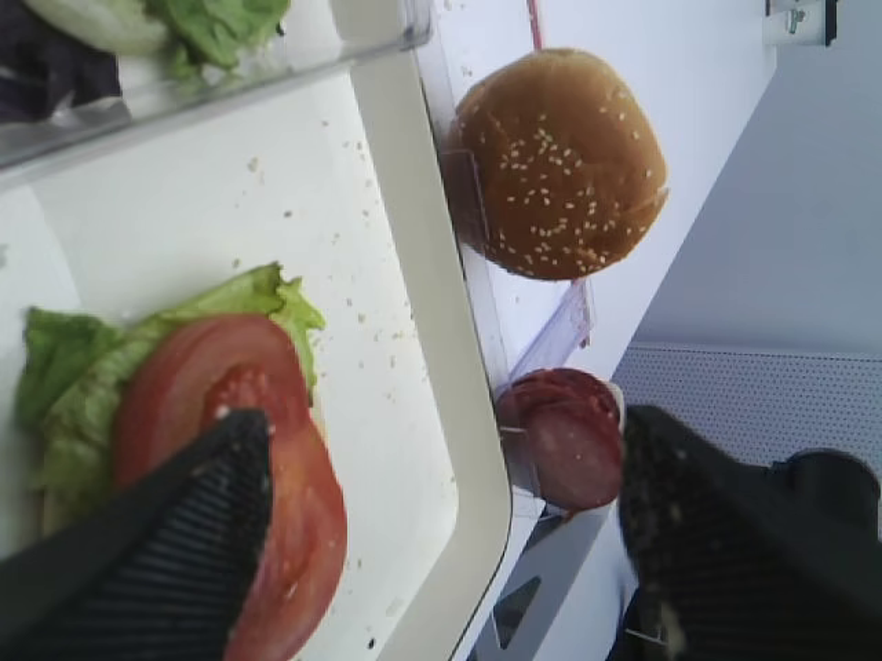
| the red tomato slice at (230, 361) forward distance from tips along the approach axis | 4.4 centimetres |
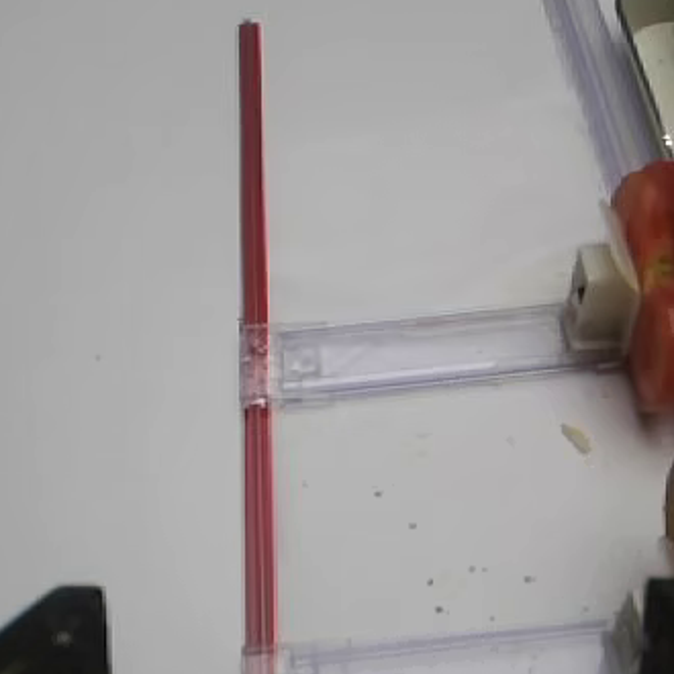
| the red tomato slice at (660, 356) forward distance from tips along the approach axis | 22.5 centimetres |
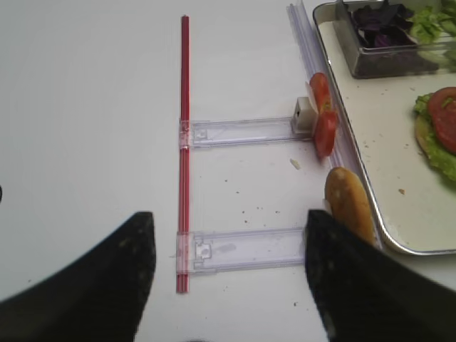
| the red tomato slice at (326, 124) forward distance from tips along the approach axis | 22.9 centimetres |
